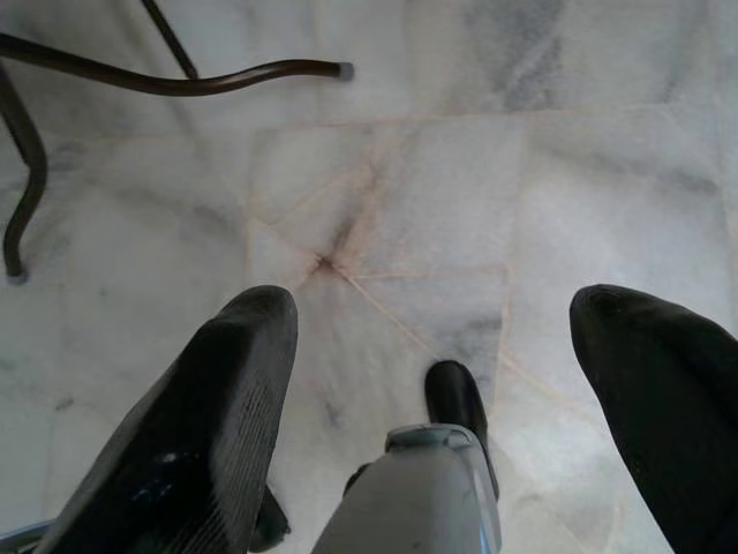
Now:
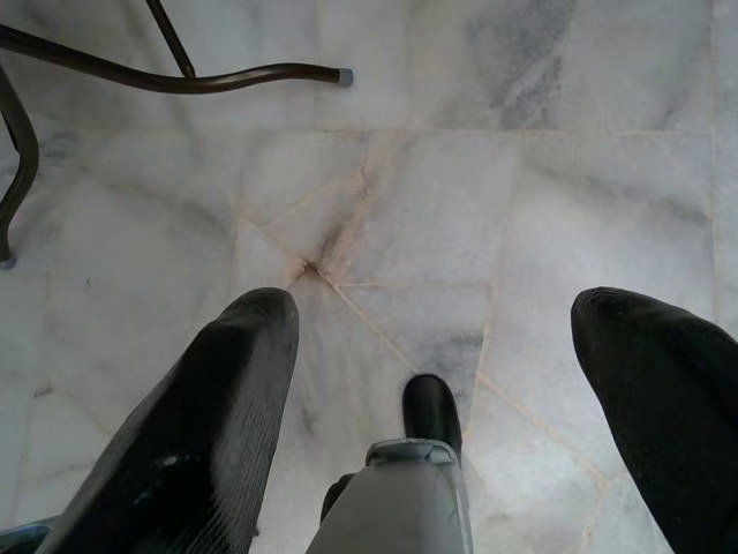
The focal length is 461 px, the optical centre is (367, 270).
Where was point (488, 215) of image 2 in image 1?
[498, 198]
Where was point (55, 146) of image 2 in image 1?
[61, 158]
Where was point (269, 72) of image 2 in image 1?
[270, 70]
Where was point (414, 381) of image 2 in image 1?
[435, 368]
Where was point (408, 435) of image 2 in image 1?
[431, 422]
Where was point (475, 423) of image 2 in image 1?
[500, 405]
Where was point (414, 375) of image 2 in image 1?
[435, 362]
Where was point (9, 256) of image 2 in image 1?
[21, 271]
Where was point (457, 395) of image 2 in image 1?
[479, 379]
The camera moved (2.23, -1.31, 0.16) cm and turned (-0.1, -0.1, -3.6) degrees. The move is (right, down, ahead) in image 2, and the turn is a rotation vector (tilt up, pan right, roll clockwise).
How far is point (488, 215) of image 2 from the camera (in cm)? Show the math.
Match in image 1: (498, 198)
Lens distortion: small
Corrected for the turn = (498, 198) rotated by (0.1, 0.1, 3.6) degrees = (503, 206)
Shift in x = 503 - 488 = 15 px
Pixels from centre = 503 - 367 = 136 px
Depth = (focal length * move right - pixels from centre * move ahead) / shift = (461 * 2.23 - 136 * 0.16) / 15 = (1028.03 - 21.76) / 15 = 1006.27 / 15 = 67.1 cm
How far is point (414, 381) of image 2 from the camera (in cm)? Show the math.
Match in image 1: (435, 368)
Lens distortion: small
Corrected for the turn = (435, 368) rotated by (0.1, 0.1, 3.6) degrees = (430, 371)
Shift in x = 430 - 414 = 16 px
Pixels from centre = 430 - 367 = 63 px
Depth = (focal length * move right - pixels from centre * move ahead) / shift = (461 * 2.23 - 63 * 0.16) / 16 = (1028.03 - 10.08) / 16 = 1017.95 / 16 = 63.6 cm
